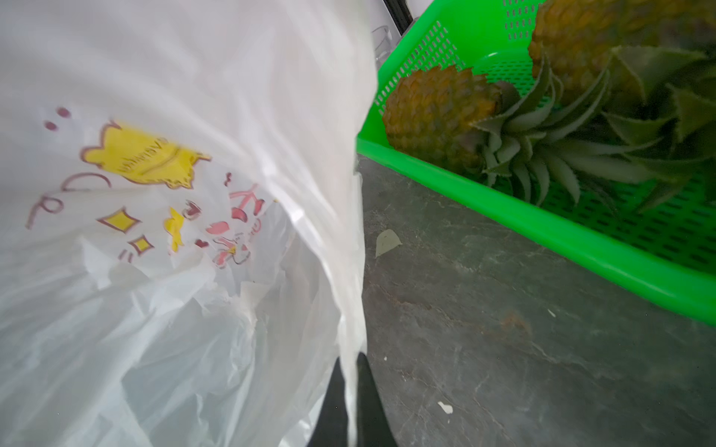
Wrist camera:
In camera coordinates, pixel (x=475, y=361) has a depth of 20.0cm.
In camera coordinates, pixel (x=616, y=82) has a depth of 14.5cm.
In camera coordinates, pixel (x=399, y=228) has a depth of 31.4cm.
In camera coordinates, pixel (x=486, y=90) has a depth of 21.0cm.
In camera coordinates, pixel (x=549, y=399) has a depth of 16.5cm.
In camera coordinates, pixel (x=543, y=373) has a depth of 17.3cm.
